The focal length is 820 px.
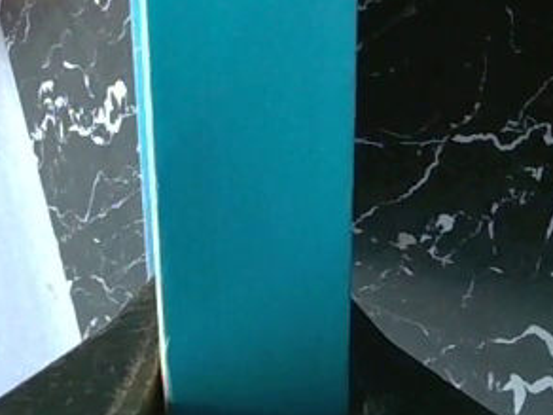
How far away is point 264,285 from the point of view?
8.4 centimetres

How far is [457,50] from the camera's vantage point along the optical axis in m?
0.249

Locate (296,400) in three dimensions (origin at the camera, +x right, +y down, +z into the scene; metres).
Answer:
(0.002, 0.021, 0.089)

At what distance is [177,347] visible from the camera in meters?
0.085

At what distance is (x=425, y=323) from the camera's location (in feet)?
0.943

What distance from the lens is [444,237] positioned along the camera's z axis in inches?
10.68

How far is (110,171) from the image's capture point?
50.7cm

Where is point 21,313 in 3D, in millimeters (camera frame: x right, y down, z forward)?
(-197, 82, 632)

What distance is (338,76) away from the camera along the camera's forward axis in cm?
7.7

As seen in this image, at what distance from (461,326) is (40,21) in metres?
0.404

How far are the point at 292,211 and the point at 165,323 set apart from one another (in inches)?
0.69

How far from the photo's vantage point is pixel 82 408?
0.275ft

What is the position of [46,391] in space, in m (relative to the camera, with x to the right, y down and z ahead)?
(-0.025, 0.020, 0.089)

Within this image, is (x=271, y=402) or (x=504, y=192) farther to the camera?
(x=504, y=192)

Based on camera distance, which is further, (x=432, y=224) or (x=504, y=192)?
(x=432, y=224)

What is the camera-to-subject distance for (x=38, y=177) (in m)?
0.630

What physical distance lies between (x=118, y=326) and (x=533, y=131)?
0.514 ft

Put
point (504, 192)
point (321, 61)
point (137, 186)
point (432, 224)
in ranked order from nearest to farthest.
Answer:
point (321, 61) < point (504, 192) < point (432, 224) < point (137, 186)

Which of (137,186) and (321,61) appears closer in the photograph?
(321,61)

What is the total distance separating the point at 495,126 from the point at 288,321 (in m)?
0.173

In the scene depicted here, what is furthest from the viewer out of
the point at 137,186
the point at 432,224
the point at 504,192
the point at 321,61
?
the point at 137,186

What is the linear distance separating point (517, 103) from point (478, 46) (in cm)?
2.2
